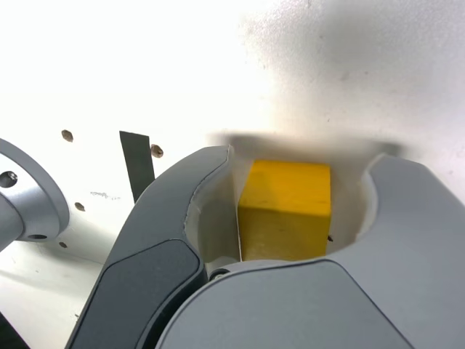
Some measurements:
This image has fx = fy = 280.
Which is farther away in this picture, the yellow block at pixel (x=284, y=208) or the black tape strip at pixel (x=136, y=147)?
The black tape strip.

